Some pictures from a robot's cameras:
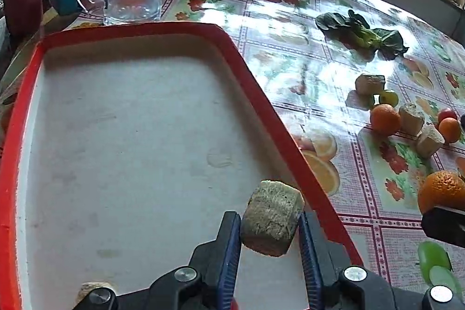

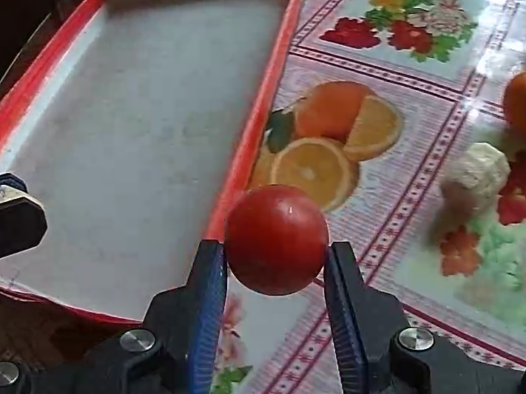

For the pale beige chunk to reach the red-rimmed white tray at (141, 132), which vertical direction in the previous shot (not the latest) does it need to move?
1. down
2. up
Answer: 2.
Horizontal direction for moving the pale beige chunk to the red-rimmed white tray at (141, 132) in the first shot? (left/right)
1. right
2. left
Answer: 2.
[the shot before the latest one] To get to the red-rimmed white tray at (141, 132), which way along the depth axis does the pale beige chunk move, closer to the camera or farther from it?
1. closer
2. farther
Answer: 2.
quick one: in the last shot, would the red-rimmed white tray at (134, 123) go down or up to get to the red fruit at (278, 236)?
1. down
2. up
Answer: 1.
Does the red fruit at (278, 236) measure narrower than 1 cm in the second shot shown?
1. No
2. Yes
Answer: 1.
